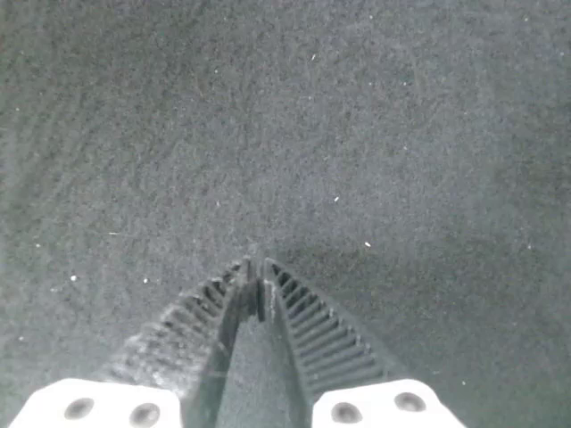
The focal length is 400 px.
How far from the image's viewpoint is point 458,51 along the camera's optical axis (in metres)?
0.150

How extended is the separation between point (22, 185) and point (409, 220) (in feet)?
0.473

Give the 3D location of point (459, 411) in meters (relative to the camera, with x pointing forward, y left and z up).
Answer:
(0.152, -0.067, -0.076)

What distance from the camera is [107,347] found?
0.147 meters

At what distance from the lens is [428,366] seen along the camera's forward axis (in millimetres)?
151

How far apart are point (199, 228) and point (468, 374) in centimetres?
11.4

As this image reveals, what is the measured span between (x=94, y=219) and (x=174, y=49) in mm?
70

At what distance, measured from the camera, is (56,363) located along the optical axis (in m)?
0.148

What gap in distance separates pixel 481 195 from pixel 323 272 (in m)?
0.065

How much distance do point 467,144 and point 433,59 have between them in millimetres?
34

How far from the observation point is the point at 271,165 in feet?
0.491

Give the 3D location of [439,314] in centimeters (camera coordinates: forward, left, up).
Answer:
(15.1, -5.9, -3.9)

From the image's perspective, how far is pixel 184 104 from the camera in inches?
5.94

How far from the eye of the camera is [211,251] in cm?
14.8

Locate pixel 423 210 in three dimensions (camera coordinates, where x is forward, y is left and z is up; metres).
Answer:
(0.150, -0.053, -0.001)

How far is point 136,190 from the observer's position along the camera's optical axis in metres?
0.150

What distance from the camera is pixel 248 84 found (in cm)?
15.1

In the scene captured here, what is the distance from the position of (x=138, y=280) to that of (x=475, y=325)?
0.412 feet
